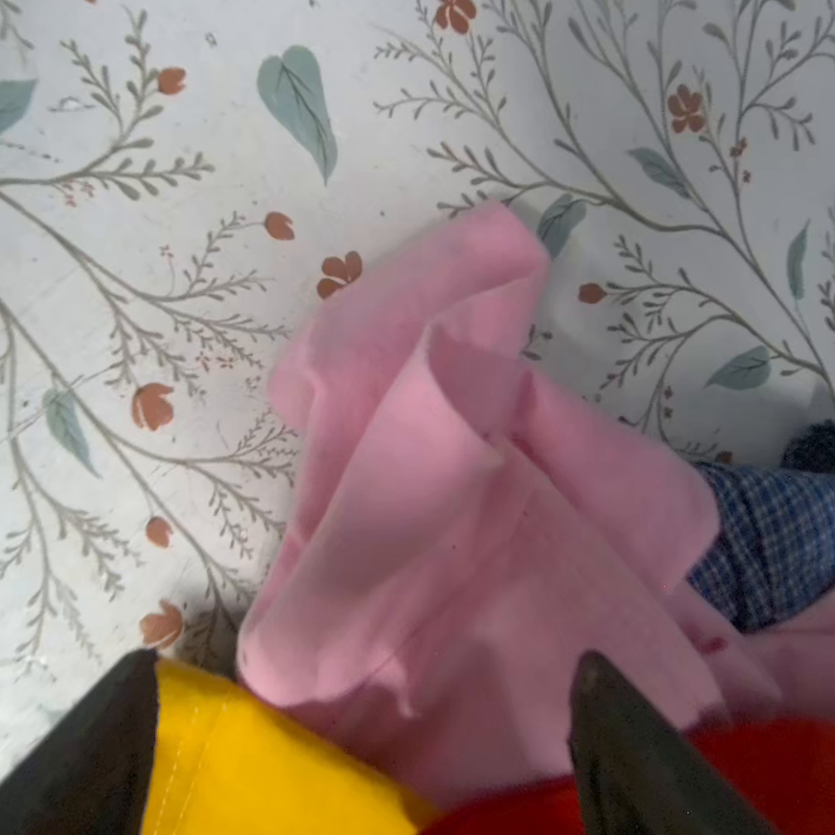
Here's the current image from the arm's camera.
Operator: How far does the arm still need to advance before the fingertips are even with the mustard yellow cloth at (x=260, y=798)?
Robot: Looks like 1.7 centimeters.
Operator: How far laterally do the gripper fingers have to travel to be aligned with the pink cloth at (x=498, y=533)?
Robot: Something like 3.3 centimeters to the right.
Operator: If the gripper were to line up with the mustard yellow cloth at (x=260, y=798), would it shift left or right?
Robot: left
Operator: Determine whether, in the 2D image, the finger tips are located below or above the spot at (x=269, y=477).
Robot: The finger tips appear below the spot at (x=269, y=477) in the 2D image.
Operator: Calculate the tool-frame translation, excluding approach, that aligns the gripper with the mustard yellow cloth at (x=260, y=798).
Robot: Move 2.5 centimeters to the left and 6.5 centimeters down.
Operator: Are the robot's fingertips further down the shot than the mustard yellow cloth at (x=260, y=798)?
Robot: No.
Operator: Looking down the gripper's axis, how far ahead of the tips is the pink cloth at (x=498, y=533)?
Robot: Around 4.2 centimeters to go.
